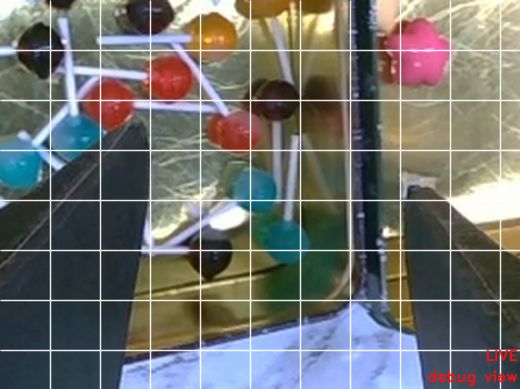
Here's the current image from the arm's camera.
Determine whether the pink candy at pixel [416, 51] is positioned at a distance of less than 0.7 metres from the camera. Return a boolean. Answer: true
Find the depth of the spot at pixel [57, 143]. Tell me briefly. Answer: It's roughly 0.241 metres from the lens.
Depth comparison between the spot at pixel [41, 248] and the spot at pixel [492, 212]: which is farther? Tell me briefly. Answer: The spot at pixel [492, 212], it's more distant.
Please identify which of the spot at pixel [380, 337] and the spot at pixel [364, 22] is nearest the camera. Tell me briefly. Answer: Pretty sure it's the spot at pixel [364, 22].
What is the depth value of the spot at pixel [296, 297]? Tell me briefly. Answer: Depth: 0.243 metres.
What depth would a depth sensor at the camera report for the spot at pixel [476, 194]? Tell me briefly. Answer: 0.296 metres or so.
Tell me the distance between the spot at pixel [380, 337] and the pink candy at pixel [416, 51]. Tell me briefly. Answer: The distance is about 0.106 metres.
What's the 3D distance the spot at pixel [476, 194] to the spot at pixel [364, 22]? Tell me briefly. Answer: About 0.107 metres apart.
